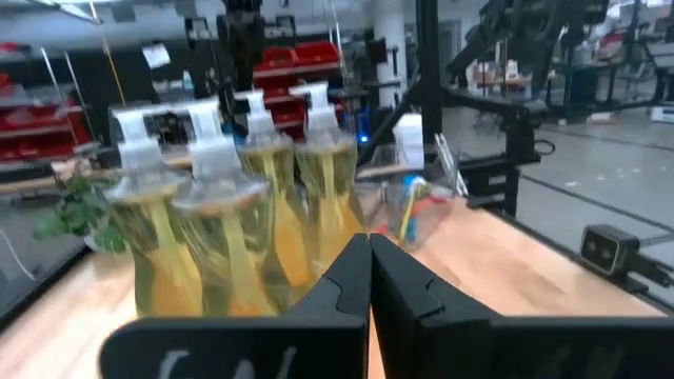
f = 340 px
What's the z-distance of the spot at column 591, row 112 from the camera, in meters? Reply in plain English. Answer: Looking through the camera, the spot at column 591, row 112 is about 5.255 meters away.
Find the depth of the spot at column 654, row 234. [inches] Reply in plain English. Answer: The spot at column 654, row 234 has a depth from the camera of 80.6 inches.
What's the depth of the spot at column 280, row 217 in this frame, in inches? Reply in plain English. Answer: Looking through the camera, the spot at column 280, row 217 is about 15.1 inches away.
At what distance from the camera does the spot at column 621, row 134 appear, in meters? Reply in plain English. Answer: The estimated depth of the spot at column 621, row 134 from the camera is 4.416 meters.
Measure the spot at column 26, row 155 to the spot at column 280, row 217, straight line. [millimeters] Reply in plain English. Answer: Going straight from the spot at column 26, row 155 to the spot at column 280, row 217 covers 5362 millimeters.
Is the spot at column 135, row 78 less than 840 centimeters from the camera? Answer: yes
